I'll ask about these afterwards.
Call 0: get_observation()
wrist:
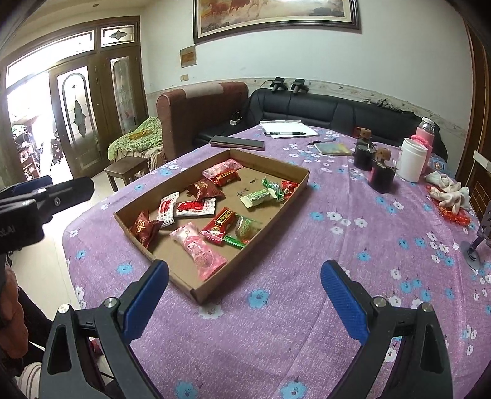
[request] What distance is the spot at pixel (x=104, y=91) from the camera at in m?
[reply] Approximately 2.00 m
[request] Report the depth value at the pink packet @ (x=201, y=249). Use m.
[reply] Approximately 0.22 m
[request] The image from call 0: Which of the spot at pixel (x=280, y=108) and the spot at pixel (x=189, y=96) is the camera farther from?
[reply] The spot at pixel (x=280, y=108)
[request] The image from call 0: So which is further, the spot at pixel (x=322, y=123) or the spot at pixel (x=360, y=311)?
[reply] The spot at pixel (x=322, y=123)
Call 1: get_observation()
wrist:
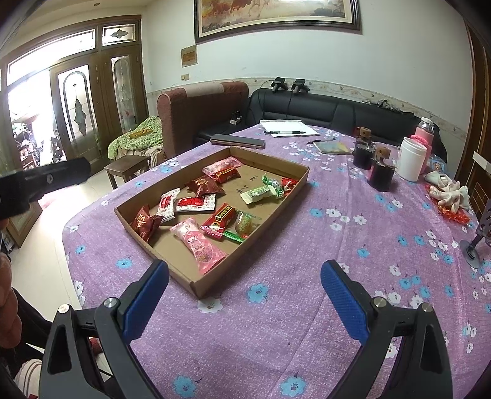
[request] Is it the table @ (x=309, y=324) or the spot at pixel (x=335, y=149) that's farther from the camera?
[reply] The spot at pixel (x=335, y=149)
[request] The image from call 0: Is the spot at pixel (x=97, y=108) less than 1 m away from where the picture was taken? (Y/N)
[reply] N
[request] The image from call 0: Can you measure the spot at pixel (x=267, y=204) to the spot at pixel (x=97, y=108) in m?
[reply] Approximately 3.20 m
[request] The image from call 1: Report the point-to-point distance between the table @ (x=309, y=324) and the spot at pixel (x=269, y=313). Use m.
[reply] Approximately 0.04 m
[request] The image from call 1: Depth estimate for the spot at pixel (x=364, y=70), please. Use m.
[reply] Approximately 1.13 m
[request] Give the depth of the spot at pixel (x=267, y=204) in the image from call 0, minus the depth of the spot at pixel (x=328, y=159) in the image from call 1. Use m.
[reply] -0.15 m
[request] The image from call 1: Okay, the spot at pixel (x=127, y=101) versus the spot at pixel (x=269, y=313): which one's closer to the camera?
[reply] The spot at pixel (x=269, y=313)
